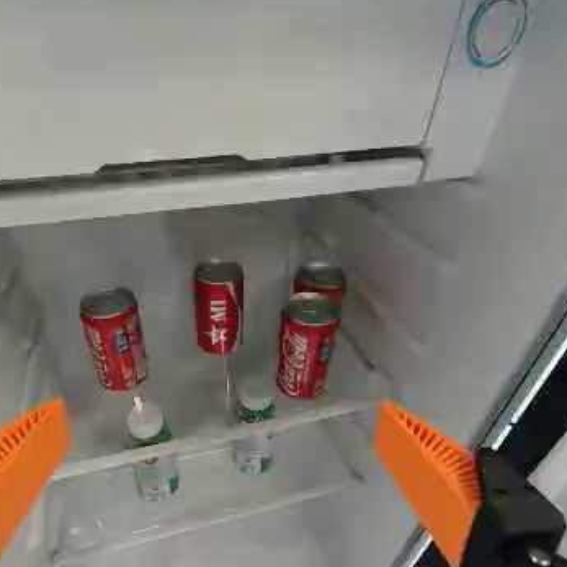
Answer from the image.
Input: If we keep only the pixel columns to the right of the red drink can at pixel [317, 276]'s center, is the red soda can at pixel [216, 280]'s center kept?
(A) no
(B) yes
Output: A
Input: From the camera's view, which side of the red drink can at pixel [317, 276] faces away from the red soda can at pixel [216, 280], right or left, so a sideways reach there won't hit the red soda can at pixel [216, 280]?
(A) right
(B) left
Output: A
